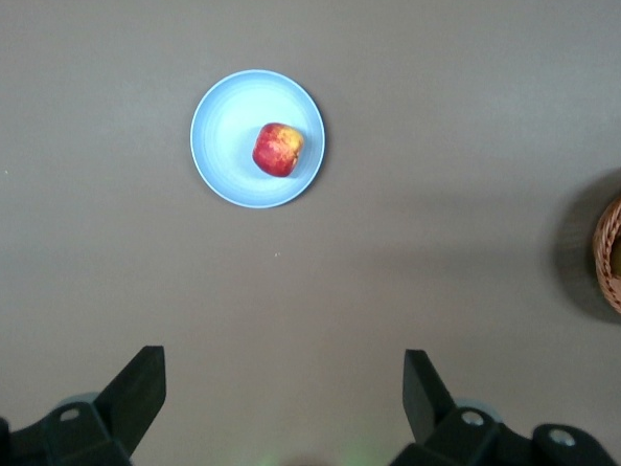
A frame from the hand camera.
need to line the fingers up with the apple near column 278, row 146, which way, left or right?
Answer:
Left.
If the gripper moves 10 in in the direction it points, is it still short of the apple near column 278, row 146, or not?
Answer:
Yes.
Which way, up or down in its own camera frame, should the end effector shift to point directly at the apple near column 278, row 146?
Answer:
Up.
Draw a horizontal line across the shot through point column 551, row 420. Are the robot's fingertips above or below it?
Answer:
Above.
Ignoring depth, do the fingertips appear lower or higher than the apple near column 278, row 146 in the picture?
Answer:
Lower.
